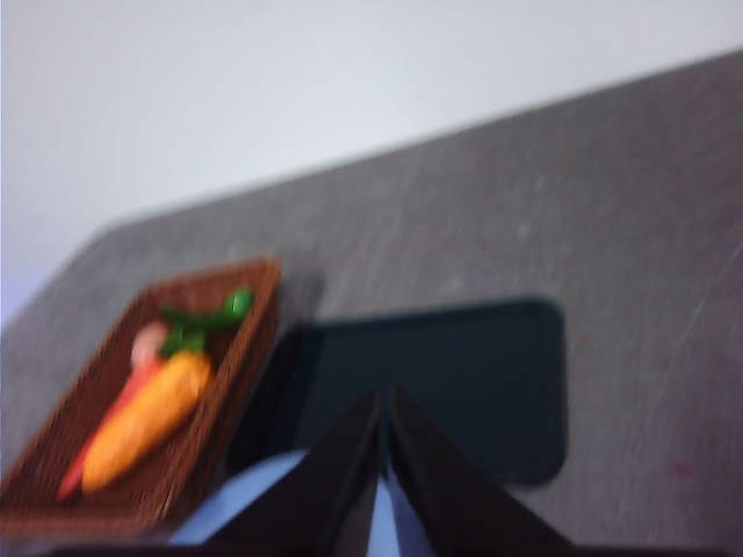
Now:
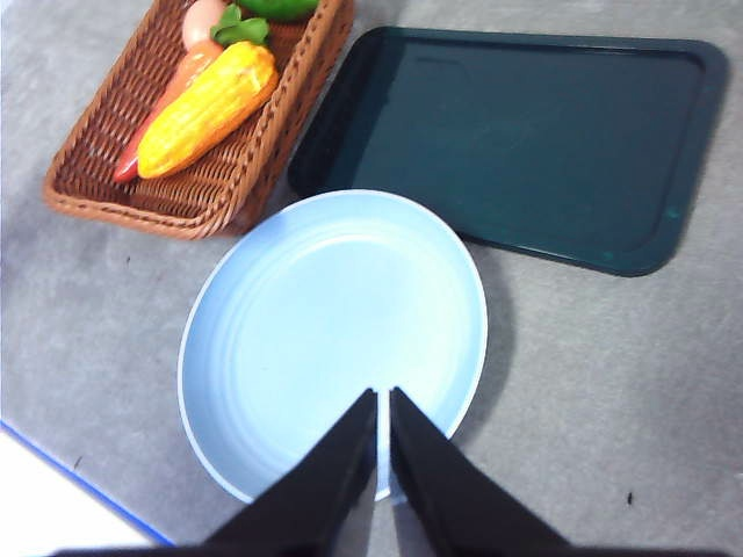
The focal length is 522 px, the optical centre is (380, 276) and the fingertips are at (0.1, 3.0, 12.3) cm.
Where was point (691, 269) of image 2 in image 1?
[581, 470]
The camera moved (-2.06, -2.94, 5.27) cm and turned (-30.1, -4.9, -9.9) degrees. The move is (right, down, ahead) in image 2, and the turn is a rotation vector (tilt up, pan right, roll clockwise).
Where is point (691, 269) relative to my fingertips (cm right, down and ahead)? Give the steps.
Same point in image 1: (581, 470)
Lens distortion: small
With the camera's turn undone = (581, 470) rotated by (30.1, 4.9, 9.9) degrees = (607, 224)
Parallax in x = 607 - 691 = -84 px
Pixels from centre = 607 - 380 = 227 px
Depth = (focal length * move right - pixels from centre * move ahead) / parallax = (522 * (-2.06) - 227 * 5.27) / (-84) = (-1075.32 - 1196.29) / (-84) = -2271.61 / (-84) = 27.0 cm
Right of the camera = (x - centre x) * depth / focal length = (691 - 380) * 27.0 / 522 = 16.1 cm
Down from the camera = (y - centre y) * depth / focal length = (269 - 276) * 27.0 / 522 = -0.4 cm
Offset = (right, down, depth) - fingertips = (16.1, -0.4, 27.0) - (0.1, 3.0, 12.3) = (16.0, -3.4, 14.7) cm
If I closed now, would that point be between the fingertips? no
